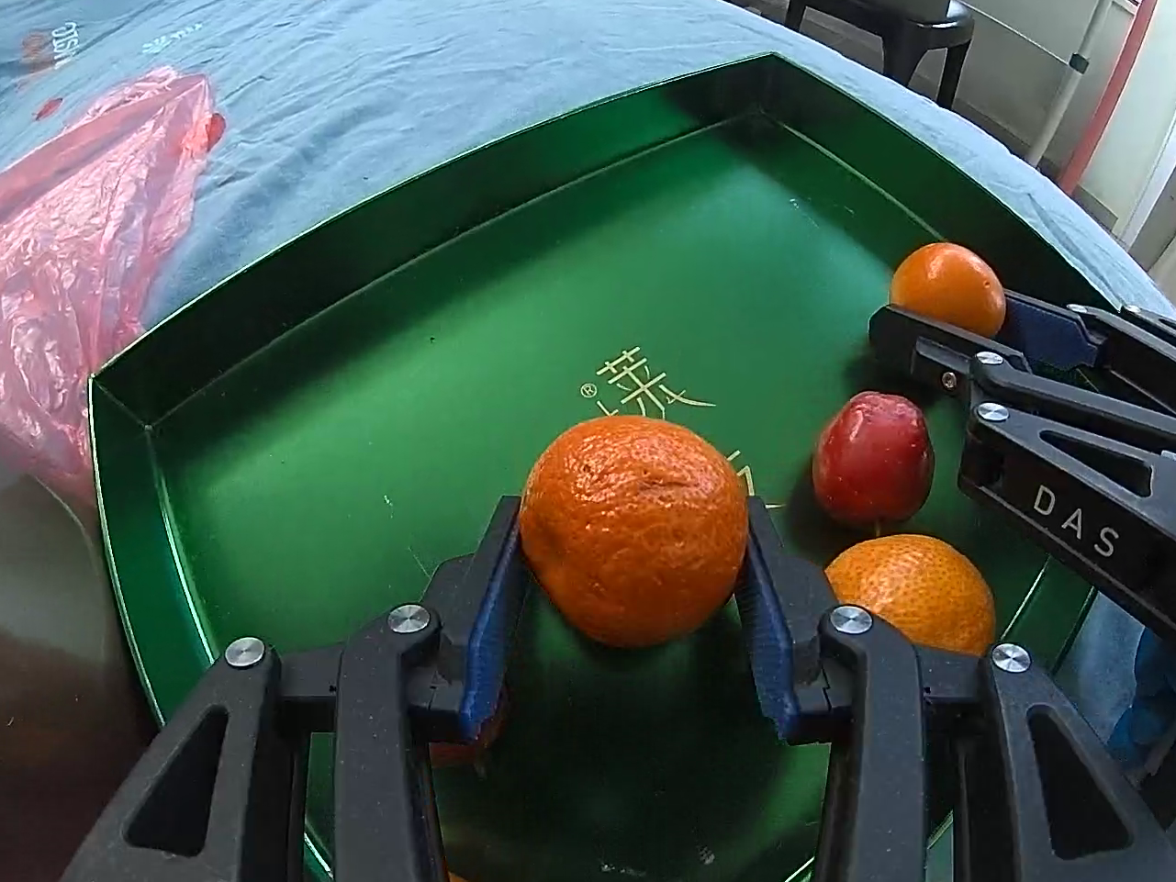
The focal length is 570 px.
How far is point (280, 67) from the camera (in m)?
0.283
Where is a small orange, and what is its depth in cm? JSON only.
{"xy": [915, 582], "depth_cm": 9.2}
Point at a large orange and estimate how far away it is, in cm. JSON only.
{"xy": [630, 507], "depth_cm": 8.9}
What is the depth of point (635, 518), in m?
0.088
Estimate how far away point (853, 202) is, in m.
0.211
